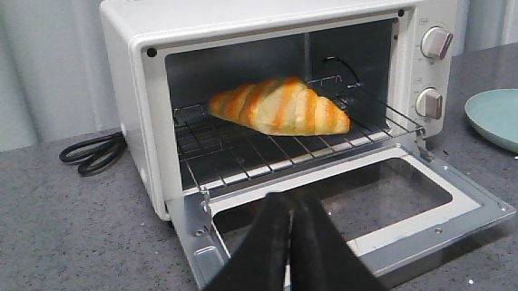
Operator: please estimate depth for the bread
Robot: The distance from the camera to the bread is 449 millimeters.
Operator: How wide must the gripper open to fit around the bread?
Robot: The true width of the bread is 59 millimeters.
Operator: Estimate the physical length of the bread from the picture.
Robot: Measured along its longest side, the bread is about 138 millimeters.
